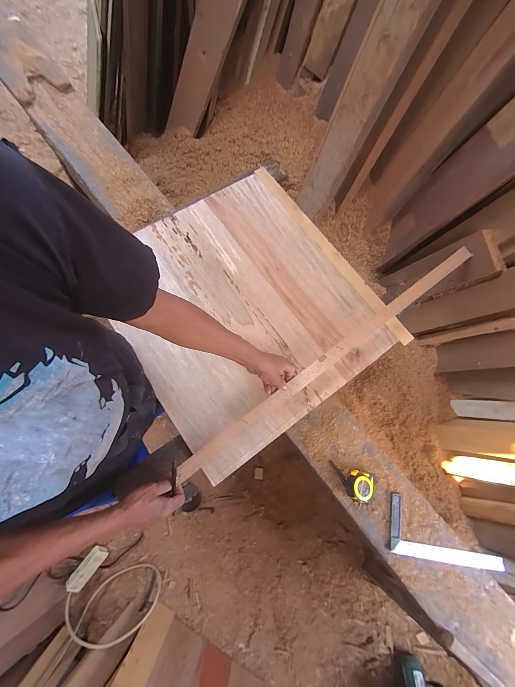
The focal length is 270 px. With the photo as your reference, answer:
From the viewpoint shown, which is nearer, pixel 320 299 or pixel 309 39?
pixel 320 299

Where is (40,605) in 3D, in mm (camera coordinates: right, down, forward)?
(-805, 970, 996)

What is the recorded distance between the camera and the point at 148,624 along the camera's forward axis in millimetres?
1009

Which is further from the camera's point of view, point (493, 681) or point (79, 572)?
point (79, 572)

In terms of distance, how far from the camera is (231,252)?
2.570 feet

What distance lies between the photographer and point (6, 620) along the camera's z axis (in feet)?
3.053

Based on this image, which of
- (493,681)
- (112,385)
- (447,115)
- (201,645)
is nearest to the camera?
(112,385)

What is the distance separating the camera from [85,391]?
1.132 ft

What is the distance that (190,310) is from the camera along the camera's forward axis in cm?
47.6

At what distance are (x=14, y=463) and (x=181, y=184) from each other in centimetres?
148.4

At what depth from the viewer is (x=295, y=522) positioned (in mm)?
1202

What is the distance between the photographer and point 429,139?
82.9cm

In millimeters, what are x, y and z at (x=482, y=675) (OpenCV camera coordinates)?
(475, 701, 569)

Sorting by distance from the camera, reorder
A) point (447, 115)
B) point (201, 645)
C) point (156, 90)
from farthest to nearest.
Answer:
1. point (156, 90)
2. point (201, 645)
3. point (447, 115)

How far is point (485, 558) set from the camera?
66.1 centimetres

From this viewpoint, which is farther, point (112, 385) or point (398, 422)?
point (398, 422)

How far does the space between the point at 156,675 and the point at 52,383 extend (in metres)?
1.292

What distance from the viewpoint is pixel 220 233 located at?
2.620 ft

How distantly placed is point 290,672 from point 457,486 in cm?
97.3

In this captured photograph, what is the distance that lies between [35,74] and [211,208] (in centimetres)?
75.2

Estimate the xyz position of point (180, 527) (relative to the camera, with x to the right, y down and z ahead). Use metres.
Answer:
(-0.334, 0.791, 1.160)

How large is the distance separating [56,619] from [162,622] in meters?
0.458

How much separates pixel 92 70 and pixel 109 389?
1.705 m
